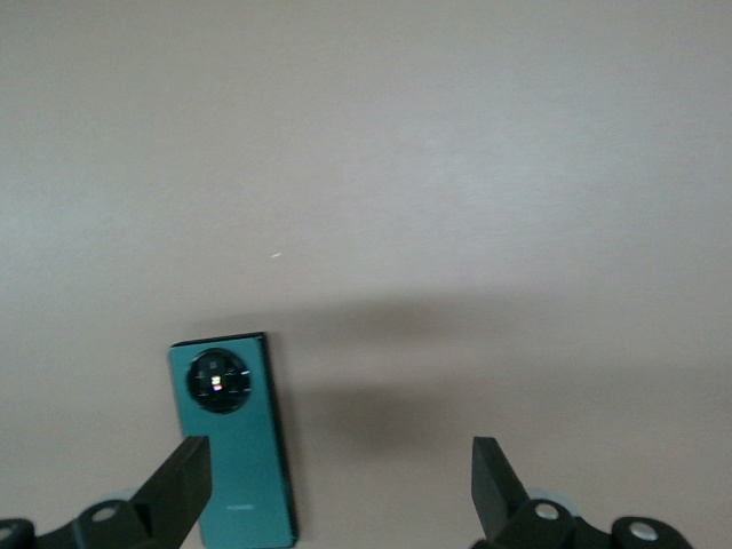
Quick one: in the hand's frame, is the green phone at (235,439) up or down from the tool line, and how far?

63 mm down

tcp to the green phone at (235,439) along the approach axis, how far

142 mm

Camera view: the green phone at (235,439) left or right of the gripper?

left

